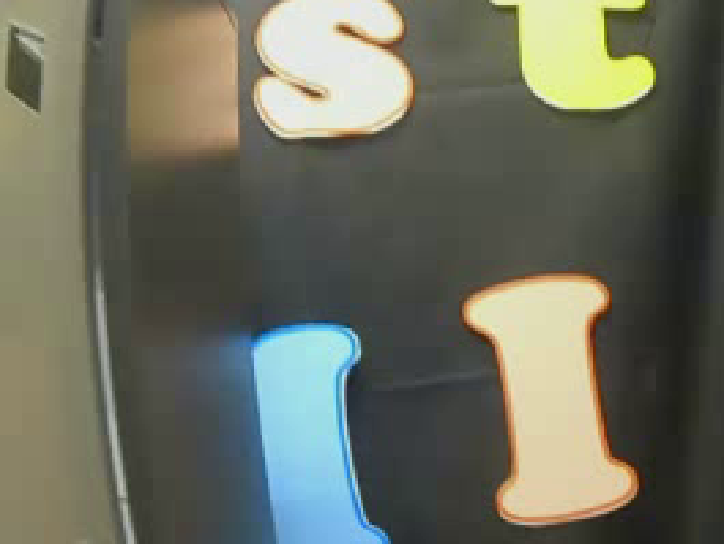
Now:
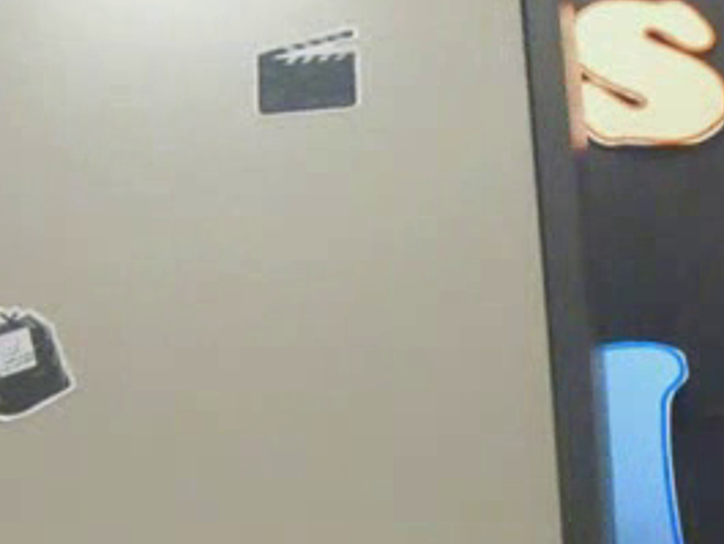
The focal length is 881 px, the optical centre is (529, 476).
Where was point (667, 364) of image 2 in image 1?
[340, 344]
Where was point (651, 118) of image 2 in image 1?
[333, 110]
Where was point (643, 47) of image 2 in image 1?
[332, 41]
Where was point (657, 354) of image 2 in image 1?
[328, 335]
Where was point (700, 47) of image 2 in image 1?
[388, 38]
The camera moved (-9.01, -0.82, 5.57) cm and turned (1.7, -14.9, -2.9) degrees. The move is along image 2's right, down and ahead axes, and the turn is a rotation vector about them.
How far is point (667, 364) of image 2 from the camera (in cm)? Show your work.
Match in image 1: (340, 344)
Lens distortion: too large to triangulate
Depth by eye ≈ 85.1 cm
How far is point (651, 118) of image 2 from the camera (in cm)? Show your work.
Match in image 1: (333, 110)
Lens distortion: too large to triangulate
Depth by eye ≈ 88.5 cm
